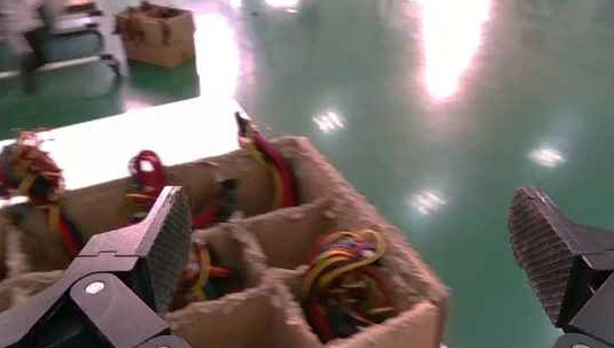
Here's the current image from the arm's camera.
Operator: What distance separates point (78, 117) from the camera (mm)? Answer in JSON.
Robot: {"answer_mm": 2636}
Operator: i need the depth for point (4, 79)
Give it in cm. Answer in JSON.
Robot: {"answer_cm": 299.4}
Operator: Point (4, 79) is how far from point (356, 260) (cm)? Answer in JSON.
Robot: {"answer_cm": 325.0}
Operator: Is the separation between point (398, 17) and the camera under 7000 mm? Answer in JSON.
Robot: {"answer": true}
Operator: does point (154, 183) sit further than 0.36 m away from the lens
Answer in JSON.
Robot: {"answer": true}
